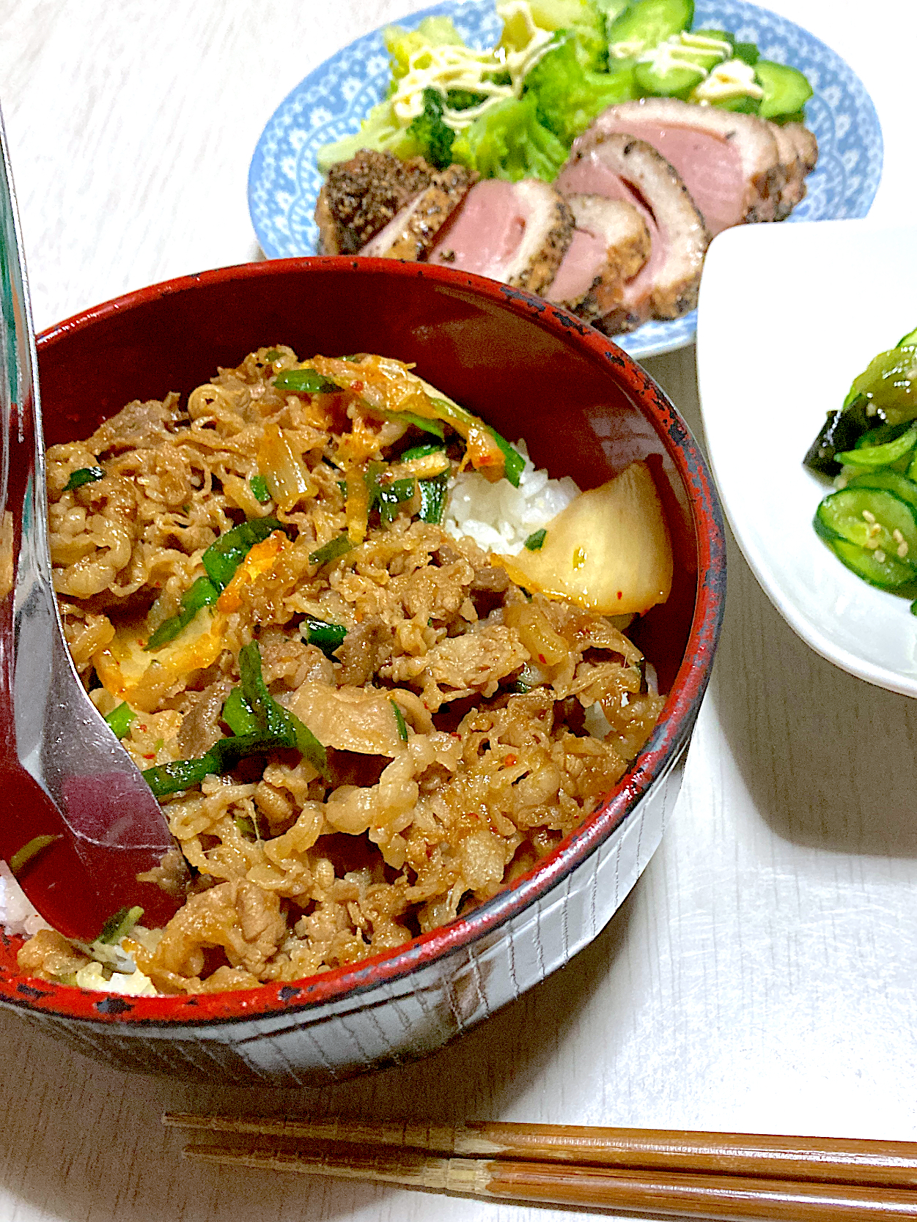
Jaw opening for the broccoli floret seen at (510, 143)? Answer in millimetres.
35 mm
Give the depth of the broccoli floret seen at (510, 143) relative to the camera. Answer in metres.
0.469 m
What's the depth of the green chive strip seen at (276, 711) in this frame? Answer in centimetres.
28.4 cm
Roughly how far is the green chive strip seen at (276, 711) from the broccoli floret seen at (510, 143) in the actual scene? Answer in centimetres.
25.6 cm
